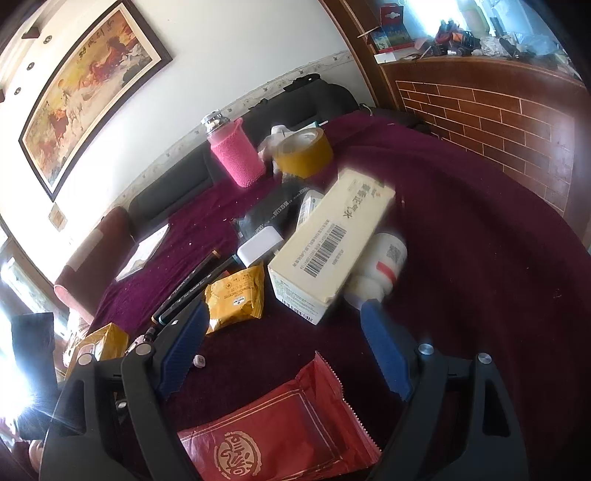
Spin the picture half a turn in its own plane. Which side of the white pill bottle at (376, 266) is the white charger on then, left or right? Right
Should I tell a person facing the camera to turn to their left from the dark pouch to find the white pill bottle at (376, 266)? Yes
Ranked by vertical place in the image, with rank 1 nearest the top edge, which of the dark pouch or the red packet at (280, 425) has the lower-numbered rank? The dark pouch
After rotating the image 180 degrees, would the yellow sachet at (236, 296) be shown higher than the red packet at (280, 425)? No
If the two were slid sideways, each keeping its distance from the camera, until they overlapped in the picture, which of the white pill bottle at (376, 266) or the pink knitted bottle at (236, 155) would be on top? The white pill bottle
